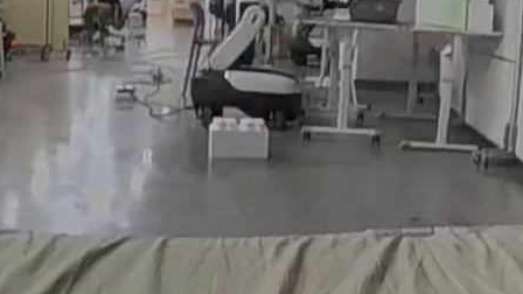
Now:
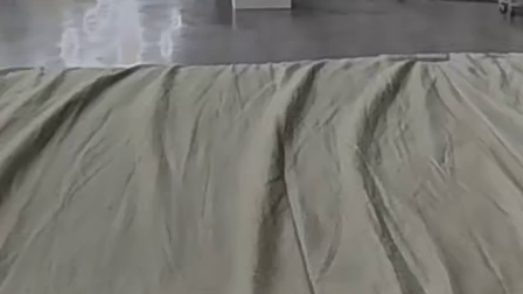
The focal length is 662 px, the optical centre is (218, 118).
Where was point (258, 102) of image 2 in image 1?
[250, 283]
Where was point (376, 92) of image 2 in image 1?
[365, 274]
